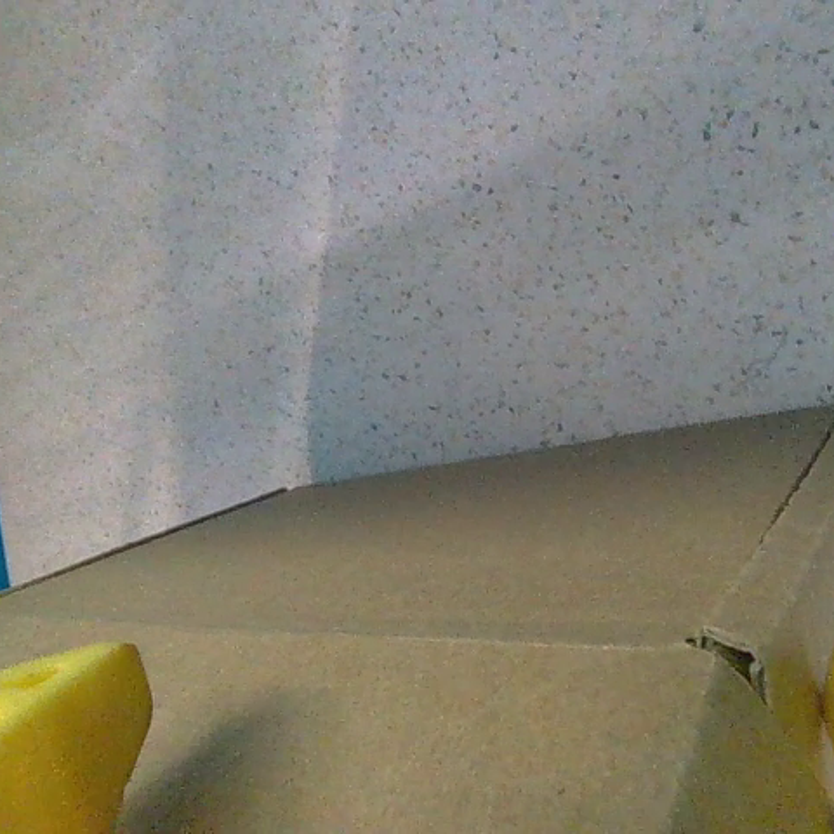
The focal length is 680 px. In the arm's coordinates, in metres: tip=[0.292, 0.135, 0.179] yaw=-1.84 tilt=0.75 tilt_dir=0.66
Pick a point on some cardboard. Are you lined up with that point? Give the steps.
Cardboard: at (577, 638)
Spot straight below the gripper: (483, 676)
Gap right in the image ≈ 0.006 m
Gap up in the image ≈ 0.002 m
Image right, in the arm's axes = (cos(yaw), sin(yaw)) = (cos(-1.84), sin(-1.84)) = (-0.266, -0.964)
Image up, in the arm's axes = (-sin(yaw), cos(yaw)) = (0.964, -0.266)
Move = gap right × image right + gap up × image up = 0.006 × (-0.266, -0.964) + 0.002 × (0.964, -0.266) = (0.000, -0.006) m
Target = tip + move = (0.292, 0.135) + (0.000, -0.006) = (0.292, 0.129) m
Length of the move = √(0.000² + (-0.006)²) = 0.006 m
Lined up (within 0.02 m)? 0.006 < 0.02, so yes
